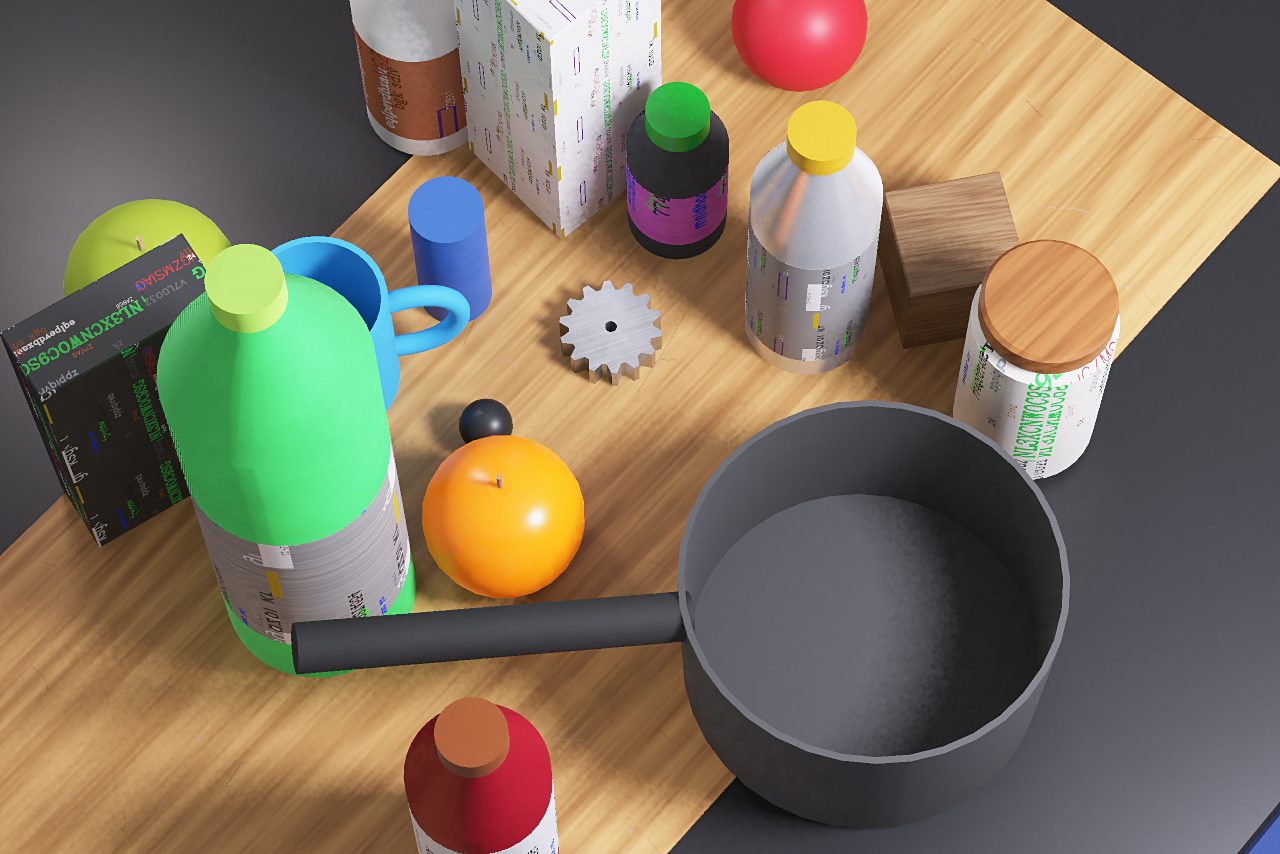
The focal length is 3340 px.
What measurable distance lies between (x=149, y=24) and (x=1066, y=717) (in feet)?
1.888

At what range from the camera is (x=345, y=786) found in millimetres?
1509

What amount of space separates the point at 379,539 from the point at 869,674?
0.799ft

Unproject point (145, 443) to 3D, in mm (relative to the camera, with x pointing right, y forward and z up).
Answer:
(-222, 1500, -7)

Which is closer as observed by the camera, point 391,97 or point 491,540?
point 491,540

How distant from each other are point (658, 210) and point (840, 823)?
0.994 feet

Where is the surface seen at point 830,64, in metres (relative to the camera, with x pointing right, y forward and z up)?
(0.092, 1.617, 0.175)

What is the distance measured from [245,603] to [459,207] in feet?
0.696

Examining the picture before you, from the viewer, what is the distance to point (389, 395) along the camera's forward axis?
1.579 metres

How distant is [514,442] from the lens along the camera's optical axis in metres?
1.514

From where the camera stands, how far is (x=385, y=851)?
1.496 meters

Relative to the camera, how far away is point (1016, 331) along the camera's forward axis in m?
1.461

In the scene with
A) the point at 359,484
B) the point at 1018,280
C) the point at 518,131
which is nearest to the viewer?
the point at 359,484

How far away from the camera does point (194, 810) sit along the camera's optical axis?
150.4cm

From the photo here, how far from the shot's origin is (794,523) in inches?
61.30

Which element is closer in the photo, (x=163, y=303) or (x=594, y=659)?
(x=163, y=303)

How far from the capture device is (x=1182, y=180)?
5.371ft

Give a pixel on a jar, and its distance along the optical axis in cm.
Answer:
(1039, 353), 145.6 cm
